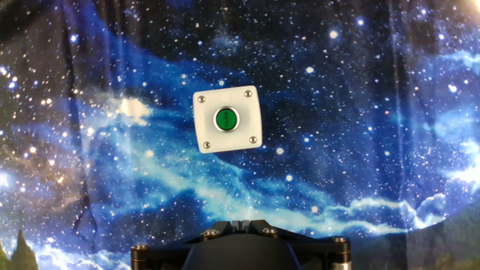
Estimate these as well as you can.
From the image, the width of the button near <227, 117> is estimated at 26 mm.
